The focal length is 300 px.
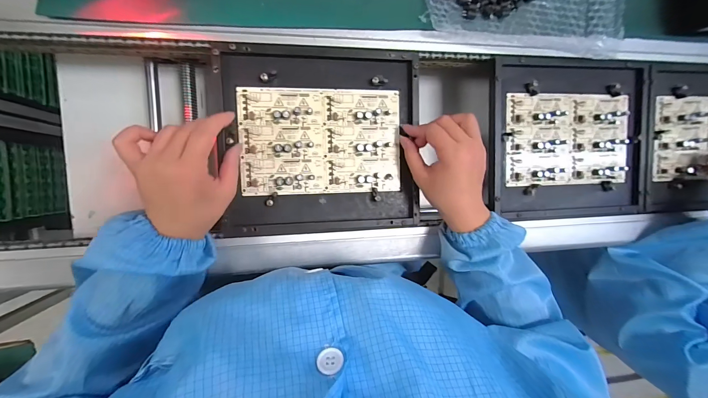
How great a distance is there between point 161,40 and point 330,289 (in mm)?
359

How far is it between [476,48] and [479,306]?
0.360m

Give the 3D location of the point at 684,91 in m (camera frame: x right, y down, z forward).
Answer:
(0.540, -0.176, 0.497)

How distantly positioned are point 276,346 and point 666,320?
0.585 m

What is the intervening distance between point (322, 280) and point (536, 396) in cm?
19.5

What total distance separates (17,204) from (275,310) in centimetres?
72.5

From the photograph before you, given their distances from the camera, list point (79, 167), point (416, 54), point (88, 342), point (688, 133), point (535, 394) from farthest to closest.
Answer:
point (688, 133) > point (79, 167) > point (416, 54) > point (88, 342) > point (535, 394)

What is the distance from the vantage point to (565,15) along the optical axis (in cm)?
44.1

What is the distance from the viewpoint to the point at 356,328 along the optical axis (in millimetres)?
250

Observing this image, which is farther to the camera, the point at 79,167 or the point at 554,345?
the point at 79,167

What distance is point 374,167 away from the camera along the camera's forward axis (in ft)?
1.356

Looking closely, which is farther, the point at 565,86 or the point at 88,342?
the point at 565,86

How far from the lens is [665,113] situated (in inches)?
19.78

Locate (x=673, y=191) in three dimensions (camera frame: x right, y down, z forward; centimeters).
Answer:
(53.9, -1.3, 51.2)

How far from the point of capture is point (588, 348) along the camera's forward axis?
13.41 inches

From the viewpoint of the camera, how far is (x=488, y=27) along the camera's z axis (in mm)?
417

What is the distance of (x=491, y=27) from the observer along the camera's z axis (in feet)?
1.369

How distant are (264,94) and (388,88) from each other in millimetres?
165

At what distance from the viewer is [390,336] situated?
238 mm

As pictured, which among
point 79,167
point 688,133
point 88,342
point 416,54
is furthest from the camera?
point 688,133

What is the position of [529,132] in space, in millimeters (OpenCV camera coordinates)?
(261, -99, 451)

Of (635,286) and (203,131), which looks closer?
(203,131)

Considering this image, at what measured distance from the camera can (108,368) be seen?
0.290 meters
